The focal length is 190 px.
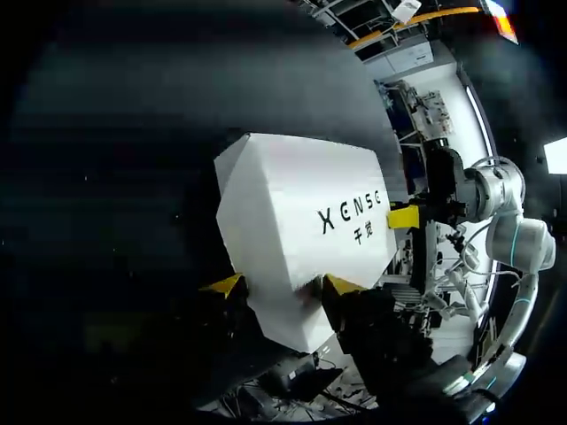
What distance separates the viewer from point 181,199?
10.1 centimetres

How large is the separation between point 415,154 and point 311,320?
178.05 inches

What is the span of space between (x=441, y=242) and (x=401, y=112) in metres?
3.073

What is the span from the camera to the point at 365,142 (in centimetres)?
31.0

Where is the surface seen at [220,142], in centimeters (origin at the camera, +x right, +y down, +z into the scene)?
(-4.6, -4.7, 12.3)

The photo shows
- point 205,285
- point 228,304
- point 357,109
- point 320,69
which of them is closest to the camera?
point 228,304

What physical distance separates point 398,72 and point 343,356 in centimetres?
522.2

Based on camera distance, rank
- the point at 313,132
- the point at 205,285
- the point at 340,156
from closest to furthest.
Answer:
the point at 205,285 < the point at 340,156 < the point at 313,132

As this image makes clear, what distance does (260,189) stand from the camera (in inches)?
3.82

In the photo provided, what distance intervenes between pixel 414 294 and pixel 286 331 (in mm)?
1959

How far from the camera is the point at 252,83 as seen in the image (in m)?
0.149

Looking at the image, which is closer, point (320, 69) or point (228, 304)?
point (228, 304)

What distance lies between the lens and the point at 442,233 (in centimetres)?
308.6

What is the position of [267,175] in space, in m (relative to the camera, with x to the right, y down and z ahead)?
(-0.009, -0.017, 0.097)

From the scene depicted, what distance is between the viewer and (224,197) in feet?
0.360

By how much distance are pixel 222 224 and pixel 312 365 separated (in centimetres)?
104.7

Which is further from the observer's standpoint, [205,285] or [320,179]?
[320,179]

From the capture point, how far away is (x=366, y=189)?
0.569 ft

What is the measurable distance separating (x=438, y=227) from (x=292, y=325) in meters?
4.614

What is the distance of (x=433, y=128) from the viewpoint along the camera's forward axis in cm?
305.7

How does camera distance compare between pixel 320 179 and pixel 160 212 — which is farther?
pixel 320 179

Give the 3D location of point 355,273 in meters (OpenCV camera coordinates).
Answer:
(0.058, 0.054, 0.140)

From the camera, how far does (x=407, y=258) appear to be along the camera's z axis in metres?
2.839
